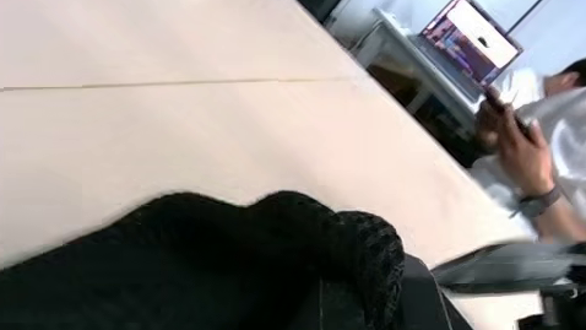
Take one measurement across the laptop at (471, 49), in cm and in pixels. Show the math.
Physical size ≈ 29.3 cm
Edges: (436, 15), (497, 75)
Size in pixels = √((497 - 436)² + (75 - 15)²) = 86 px
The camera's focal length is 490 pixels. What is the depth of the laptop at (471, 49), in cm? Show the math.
Depth = focal length × physical size / size in pixels = 490 × 29.3 / 86 = 166.9 cm
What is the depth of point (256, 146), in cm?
33.4
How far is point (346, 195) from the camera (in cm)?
37.6
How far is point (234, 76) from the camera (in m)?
0.39
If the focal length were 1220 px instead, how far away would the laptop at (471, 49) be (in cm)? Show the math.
Depth = focal length × physical size / size in pixels = 1220 × 29.3 / 86 = 415.7 cm
